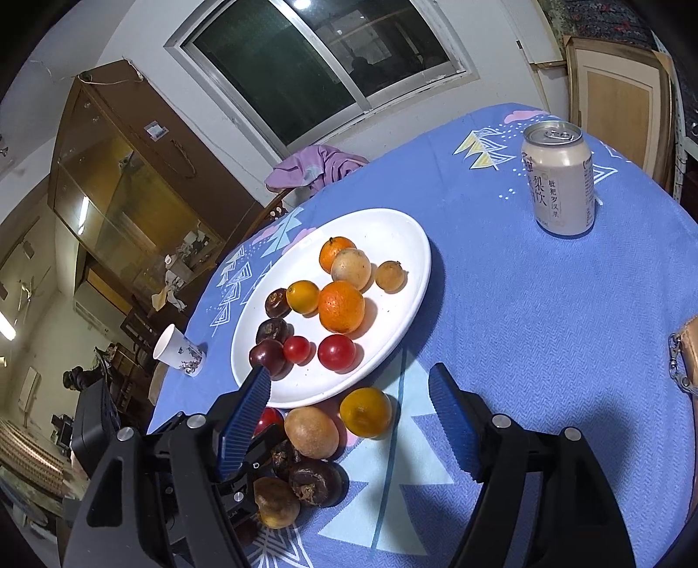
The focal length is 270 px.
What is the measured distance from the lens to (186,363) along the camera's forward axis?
391 mm

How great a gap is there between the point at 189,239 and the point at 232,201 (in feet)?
1.709

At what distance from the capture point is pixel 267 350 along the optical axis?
0.252m

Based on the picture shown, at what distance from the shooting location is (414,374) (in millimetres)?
197

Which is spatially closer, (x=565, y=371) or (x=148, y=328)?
(x=565, y=371)

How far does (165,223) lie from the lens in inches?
48.29

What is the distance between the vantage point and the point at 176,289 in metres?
1.303

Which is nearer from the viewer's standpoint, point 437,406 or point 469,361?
point 437,406

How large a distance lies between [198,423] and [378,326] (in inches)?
7.23

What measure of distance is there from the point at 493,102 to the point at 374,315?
1.296 metres

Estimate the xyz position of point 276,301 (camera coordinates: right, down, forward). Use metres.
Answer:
(-0.093, 0.004, 0.326)

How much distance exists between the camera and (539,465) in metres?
0.059

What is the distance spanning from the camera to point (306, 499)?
6.04 inches

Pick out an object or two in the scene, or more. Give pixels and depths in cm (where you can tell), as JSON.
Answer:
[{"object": "tan bag", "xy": [685, 354]}, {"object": "citrus", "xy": [366, 413], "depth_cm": 16.6}, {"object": "plate", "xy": [392, 244], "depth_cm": 29.4}]

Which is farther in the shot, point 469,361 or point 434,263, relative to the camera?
point 434,263

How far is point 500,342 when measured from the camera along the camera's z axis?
171mm

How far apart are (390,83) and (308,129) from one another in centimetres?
51.9

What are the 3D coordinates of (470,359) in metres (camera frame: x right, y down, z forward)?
(0.087, 0.044, 0.178)
